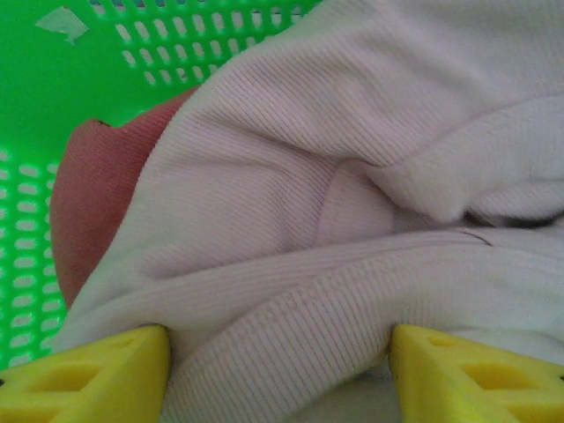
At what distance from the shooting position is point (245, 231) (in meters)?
0.092

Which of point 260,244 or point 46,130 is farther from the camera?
point 46,130

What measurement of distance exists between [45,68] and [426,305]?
0.479ft

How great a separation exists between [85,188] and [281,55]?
0.078 m

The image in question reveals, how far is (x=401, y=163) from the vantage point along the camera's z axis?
9.2cm

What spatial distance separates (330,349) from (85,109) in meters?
0.134

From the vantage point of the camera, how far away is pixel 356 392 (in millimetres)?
92

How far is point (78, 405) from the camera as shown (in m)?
0.056

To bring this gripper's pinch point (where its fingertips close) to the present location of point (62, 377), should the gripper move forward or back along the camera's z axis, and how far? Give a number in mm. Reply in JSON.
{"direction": "back", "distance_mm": 23}

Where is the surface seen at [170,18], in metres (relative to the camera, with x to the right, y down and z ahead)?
(-0.039, -0.071, 0.126)

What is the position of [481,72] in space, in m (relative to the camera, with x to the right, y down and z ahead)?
(0.054, -0.037, 0.090)

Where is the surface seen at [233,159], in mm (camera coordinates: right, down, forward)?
(-12, -15, 98)

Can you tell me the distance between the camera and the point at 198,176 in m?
0.097

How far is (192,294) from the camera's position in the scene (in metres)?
0.085

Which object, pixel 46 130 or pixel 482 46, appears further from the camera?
pixel 46 130

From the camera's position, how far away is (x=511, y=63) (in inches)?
3.57

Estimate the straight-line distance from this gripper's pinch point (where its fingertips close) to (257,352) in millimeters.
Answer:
13

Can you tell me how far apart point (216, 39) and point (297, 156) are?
0.070 m

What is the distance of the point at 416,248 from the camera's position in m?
0.088

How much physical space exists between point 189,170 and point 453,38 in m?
0.078

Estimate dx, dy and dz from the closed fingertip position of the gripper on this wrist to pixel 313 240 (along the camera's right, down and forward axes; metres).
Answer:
(0.010, -0.027, 0.006)

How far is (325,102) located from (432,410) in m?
0.075

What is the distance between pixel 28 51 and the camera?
0.116 meters

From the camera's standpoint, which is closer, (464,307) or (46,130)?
(464,307)

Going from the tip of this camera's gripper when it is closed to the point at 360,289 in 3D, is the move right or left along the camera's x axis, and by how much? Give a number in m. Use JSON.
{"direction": "right", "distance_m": 0.020}
